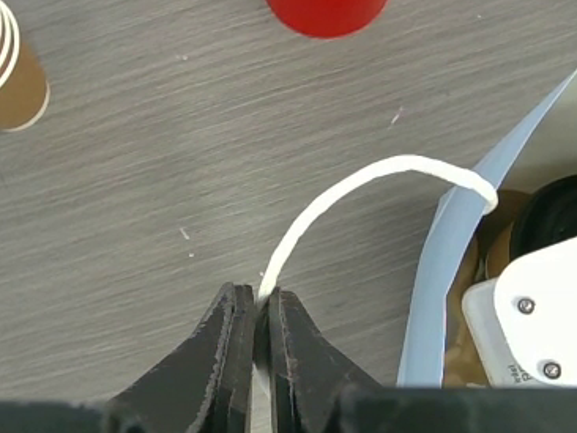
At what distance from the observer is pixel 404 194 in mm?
479

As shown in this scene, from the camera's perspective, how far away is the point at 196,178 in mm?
484

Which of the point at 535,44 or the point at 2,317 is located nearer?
the point at 2,317

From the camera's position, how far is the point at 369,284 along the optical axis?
18.39 inches

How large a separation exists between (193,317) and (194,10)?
0.824 ft

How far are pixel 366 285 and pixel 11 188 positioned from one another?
28.9 cm

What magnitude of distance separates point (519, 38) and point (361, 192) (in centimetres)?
18.1

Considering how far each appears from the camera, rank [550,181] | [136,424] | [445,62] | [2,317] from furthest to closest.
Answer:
[445,62], [2,317], [550,181], [136,424]

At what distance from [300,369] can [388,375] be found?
0.382 m

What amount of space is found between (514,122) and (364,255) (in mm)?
159

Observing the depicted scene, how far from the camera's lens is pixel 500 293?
19.3 centimetres

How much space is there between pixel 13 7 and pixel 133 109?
14.2cm

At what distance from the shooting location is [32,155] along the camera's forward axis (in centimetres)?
49.0

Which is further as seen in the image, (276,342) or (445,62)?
(445,62)

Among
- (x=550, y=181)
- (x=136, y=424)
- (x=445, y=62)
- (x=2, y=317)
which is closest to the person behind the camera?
(x=136, y=424)

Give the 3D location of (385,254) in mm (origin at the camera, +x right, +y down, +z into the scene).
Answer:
(73, 29, 471)

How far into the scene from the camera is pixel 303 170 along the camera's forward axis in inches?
19.06

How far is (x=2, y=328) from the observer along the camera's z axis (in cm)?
46.5

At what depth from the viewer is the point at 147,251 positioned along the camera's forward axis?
474mm

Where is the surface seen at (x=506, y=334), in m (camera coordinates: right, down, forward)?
(0.067, 0.036, 0.191)

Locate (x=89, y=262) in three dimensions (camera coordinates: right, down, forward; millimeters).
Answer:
(-154, 35, 473)

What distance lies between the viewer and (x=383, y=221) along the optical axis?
1.561ft
